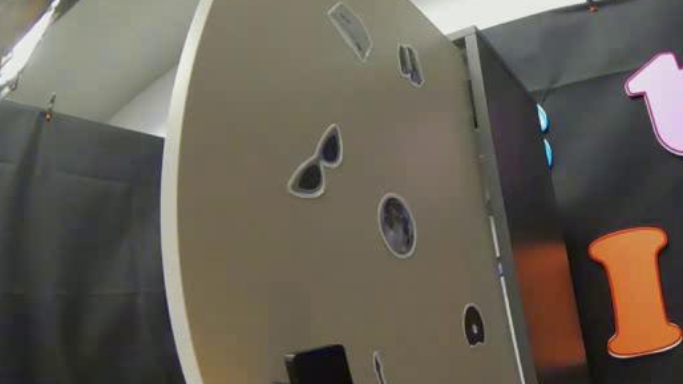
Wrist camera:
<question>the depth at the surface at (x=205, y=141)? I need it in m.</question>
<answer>0.182 metres</answer>
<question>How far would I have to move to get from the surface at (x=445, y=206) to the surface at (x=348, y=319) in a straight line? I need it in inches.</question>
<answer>7.1 inches</answer>
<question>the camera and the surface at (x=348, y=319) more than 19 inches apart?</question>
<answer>Nope</answer>
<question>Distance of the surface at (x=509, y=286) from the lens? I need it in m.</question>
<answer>0.409 metres</answer>
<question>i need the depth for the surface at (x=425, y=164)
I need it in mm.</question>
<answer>354 millimetres</answer>
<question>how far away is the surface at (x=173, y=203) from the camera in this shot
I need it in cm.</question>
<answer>16.4 centimetres</answer>
